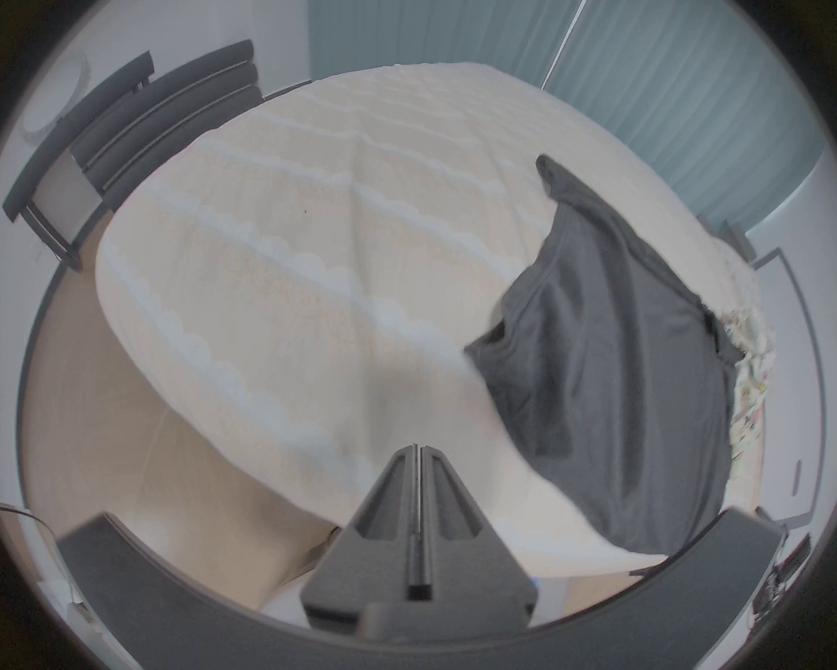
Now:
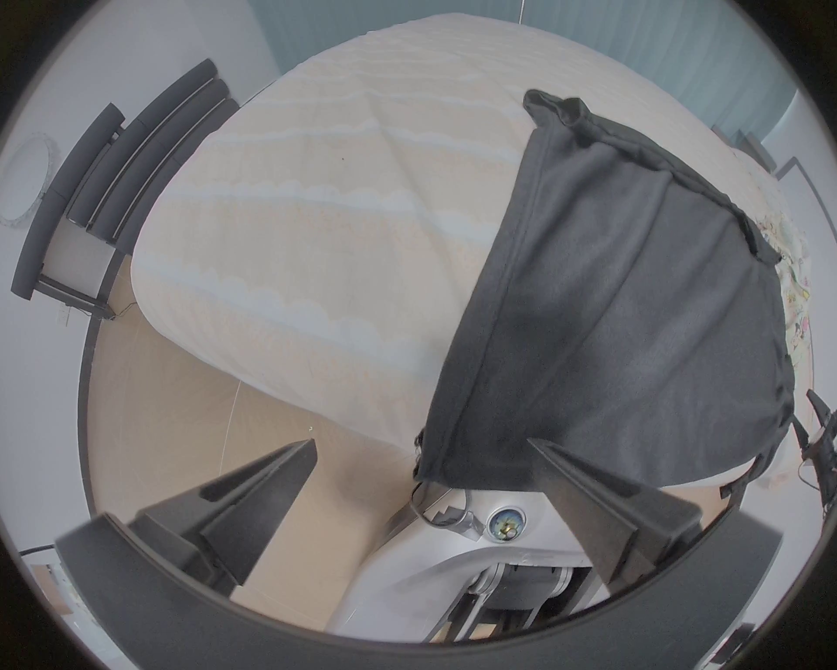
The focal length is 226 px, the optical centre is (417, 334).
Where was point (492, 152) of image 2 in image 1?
[454, 237]
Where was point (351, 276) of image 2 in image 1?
[275, 350]
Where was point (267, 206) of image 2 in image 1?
[221, 243]
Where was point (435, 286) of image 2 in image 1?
[350, 382]
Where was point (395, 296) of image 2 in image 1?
[309, 383]
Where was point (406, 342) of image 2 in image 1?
[311, 430]
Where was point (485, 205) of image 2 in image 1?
[425, 300]
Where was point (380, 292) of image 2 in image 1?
[297, 374]
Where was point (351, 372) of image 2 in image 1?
[260, 442]
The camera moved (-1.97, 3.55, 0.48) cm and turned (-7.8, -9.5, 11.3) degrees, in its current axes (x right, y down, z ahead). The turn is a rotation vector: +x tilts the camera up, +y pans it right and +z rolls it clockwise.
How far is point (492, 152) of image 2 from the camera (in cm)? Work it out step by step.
Match in image 1: (454, 237)
Lens distortion: too large to triangulate
Estimated depth ≈ 12.8 cm
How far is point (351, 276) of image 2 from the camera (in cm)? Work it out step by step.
Match in image 1: (275, 350)
Lens distortion: too large to triangulate
Estimated depth ≈ 11.1 cm
